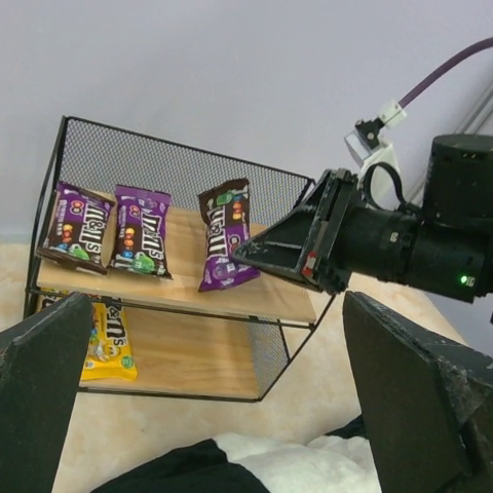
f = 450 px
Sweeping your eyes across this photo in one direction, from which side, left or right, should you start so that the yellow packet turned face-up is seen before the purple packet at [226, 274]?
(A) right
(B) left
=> (B)
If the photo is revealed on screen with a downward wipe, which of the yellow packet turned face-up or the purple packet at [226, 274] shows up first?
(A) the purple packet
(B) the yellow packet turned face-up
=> (A)
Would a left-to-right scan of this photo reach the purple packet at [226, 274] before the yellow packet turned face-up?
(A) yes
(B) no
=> (B)
